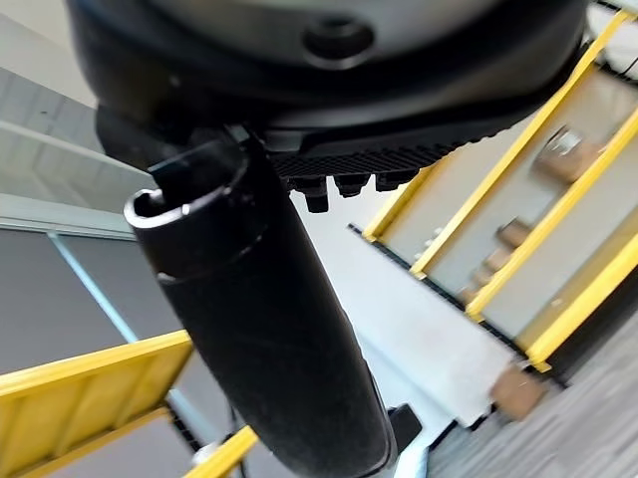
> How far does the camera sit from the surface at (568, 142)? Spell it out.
Fifty-four inches
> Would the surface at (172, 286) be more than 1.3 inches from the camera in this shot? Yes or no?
Yes
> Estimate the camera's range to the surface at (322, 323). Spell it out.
Three inches
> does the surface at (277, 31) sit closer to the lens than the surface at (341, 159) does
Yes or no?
Yes
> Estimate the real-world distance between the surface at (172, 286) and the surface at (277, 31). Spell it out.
Two inches
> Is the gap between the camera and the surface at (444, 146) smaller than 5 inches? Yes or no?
Yes
